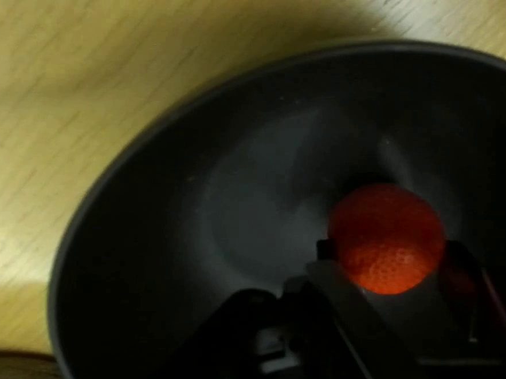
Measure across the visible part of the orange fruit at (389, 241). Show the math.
True size ≈ 4.1 cm
Endpoints: (362, 187), (412, 287)
Size in the image = √((412 − 362)² + (287 − 187)²) = 112 px
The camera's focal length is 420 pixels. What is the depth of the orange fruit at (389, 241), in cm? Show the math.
Depth = focal length × true size ÷ size in the image = 420 × 4.1 ÷ 112 = 15.4 cm
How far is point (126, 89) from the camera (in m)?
0.141
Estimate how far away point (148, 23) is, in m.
0.132
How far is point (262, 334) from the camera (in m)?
0.107
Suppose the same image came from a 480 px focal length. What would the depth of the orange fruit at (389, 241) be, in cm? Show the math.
Depth = focal length × true size ÷ size in the image = 480 × 4.1 ÷ 112 = 17.6 cm
